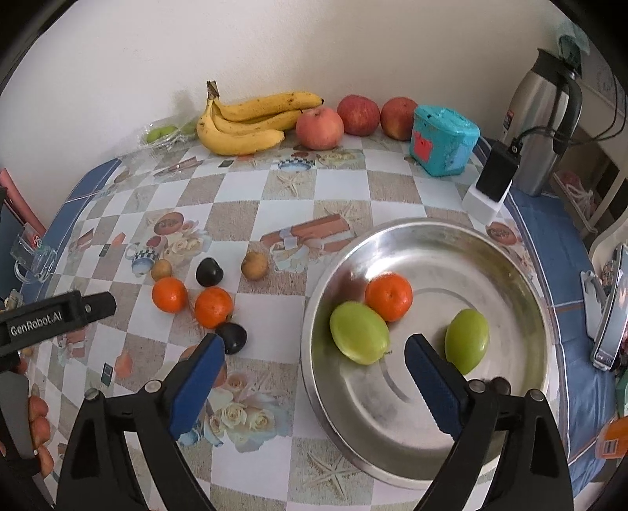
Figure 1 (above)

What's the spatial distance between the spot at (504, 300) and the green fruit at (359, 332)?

Roughly 16.4 cm

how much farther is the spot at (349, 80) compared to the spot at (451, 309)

Roughly 14.0 cm

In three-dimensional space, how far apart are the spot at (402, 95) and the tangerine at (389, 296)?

Roughly 40.4 cm

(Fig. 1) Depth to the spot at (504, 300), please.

Roughly 18.6 cm

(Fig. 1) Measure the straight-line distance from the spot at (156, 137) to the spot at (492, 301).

Roughly 65.5 cm

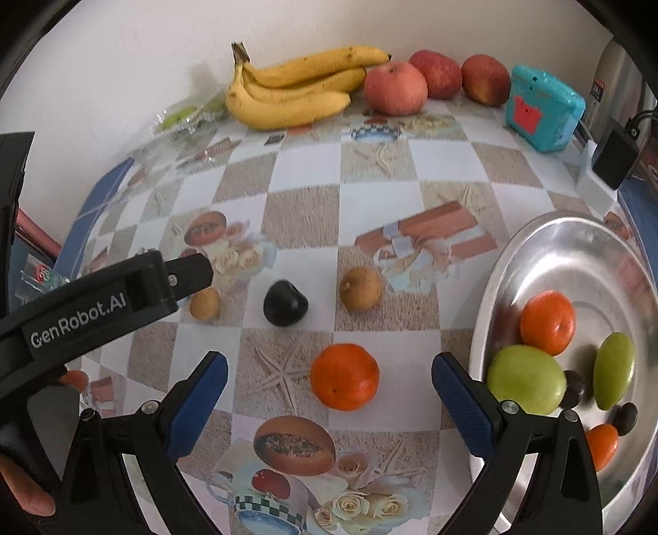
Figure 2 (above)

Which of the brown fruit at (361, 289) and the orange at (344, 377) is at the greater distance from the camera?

The brown fruit

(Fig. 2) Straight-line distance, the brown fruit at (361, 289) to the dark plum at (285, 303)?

Roughly 4.5 cm

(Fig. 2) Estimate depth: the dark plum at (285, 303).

Roughly 14.8 cm

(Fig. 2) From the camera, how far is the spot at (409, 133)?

Roughly 21.4 cm

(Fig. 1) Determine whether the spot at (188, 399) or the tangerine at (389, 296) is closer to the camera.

The spot at (188, 399)

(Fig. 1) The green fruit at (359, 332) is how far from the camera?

Roughly 16.2 cm

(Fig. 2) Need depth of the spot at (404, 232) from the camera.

Roughly 17.1 cm

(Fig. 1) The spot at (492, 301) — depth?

Roughly 19.2 cm

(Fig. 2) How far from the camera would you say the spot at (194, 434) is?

Roughly 6.8 cm

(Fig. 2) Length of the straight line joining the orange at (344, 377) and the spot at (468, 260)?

Roughly 11.3 cm

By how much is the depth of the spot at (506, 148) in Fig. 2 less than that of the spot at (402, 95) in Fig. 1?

15.9 cm

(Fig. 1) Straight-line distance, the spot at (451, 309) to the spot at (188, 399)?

Roughly 21.5 cm

